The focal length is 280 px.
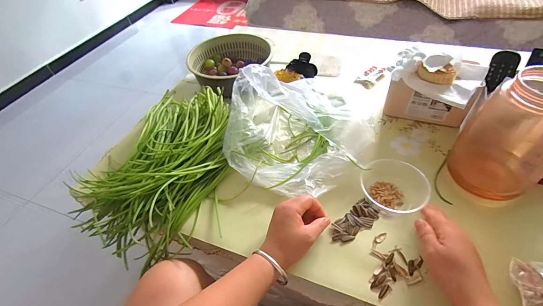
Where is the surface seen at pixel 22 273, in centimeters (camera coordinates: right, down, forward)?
(-101.1, 48.9, 114.3)

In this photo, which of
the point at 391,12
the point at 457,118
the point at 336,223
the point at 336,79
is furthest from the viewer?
the point at 391,12

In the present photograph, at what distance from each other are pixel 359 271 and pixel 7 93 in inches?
85.96

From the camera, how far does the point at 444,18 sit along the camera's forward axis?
115.9 cm

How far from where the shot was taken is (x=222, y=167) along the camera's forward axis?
1.818ft

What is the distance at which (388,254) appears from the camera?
42.9cm

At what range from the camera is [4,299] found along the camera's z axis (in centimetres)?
108.1

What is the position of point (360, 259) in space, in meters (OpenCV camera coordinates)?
(0.138, 0.164, 0.433)

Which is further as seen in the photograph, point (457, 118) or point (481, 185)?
point (457, 118)

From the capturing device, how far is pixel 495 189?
1.559 ft

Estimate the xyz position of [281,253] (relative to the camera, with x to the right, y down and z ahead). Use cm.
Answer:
(1.4, 14.2, 39.8)

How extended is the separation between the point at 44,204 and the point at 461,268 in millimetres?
1474

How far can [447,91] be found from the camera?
0.53m

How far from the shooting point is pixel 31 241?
3.902 ft

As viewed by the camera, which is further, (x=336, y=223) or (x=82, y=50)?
(x=82, y=50)

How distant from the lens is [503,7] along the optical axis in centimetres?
110.7

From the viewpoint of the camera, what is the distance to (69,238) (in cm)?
127.5

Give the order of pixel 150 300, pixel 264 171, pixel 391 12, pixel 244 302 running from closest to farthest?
pixel 244 302 < pixel 150 300 < pixel 264 171 < pixel 391 12

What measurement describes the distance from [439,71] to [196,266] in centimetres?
57.3

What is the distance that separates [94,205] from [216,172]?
21.1 cm

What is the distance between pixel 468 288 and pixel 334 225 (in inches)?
7.62

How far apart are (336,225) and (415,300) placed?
0.15 meters

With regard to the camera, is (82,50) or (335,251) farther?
(82,50)
